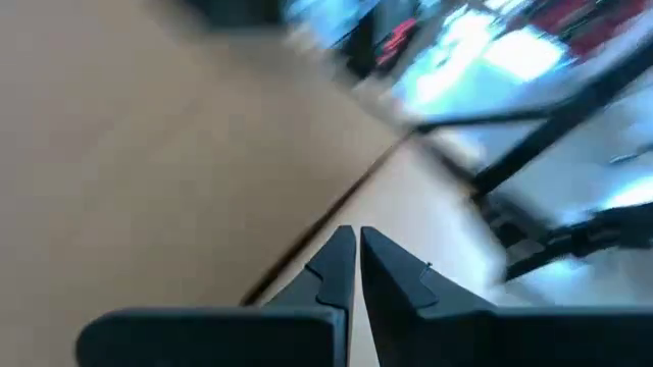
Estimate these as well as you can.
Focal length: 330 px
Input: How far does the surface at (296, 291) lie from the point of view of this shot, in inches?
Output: approx. 2.5 inches
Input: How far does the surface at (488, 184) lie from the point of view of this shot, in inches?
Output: approx. 26.1 inches
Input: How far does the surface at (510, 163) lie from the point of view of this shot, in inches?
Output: approx. 24.4 inches
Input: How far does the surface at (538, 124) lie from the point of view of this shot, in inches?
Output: approx. 22.1 inches
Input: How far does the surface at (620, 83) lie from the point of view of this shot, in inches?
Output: approx. 18.7 inches
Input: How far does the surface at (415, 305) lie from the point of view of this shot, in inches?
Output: approx. 2.4 inches
